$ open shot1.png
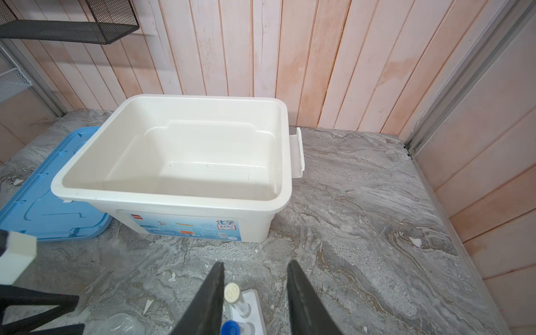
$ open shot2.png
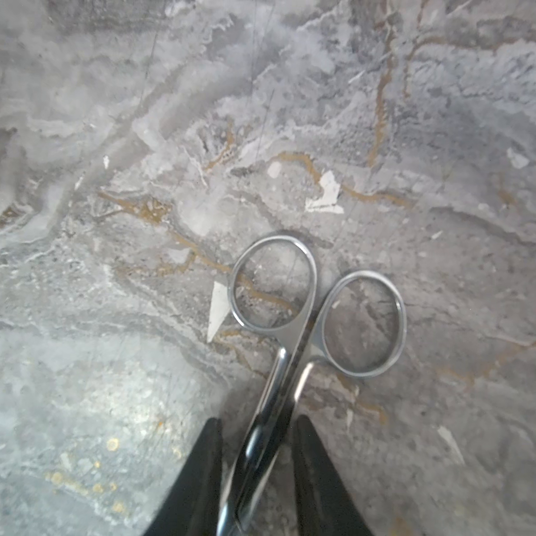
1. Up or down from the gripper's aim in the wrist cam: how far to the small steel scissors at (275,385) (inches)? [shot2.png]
That's 0.4 in up, gripper frame.
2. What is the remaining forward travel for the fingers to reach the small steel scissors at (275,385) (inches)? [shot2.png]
0.4 in ahead.
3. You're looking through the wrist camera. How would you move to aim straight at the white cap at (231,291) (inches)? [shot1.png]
Slide 0.8 in left and 3.6 in down.
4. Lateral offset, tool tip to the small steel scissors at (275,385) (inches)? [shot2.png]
0.3 in right to line up with the small steel scissors at (275,385).
